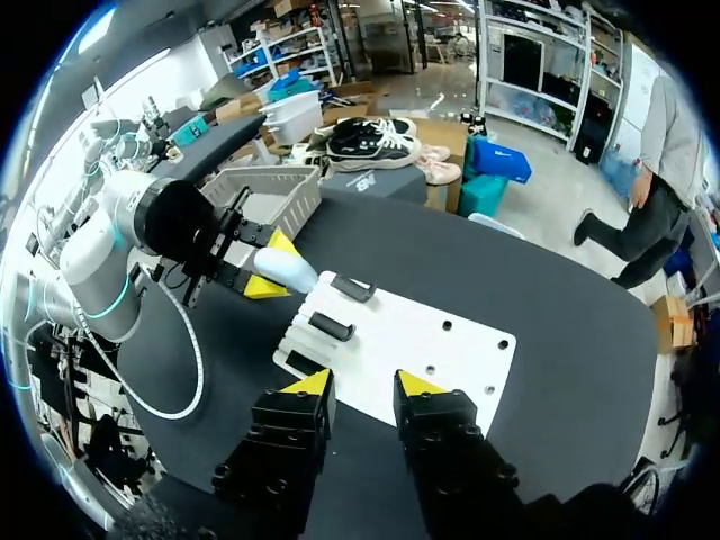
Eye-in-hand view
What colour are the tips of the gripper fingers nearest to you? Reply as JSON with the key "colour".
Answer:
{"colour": "yellow"}
Distance from camera: which is greater, the board at pixel (422, 343) or the basket at pixel (273, 189)?
Answer:
the basket
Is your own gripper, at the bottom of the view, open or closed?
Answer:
Your gripper is open, with a clear gap between its two fingers.
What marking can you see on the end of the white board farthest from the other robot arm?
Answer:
It has several small, dark round holes or dots in it.
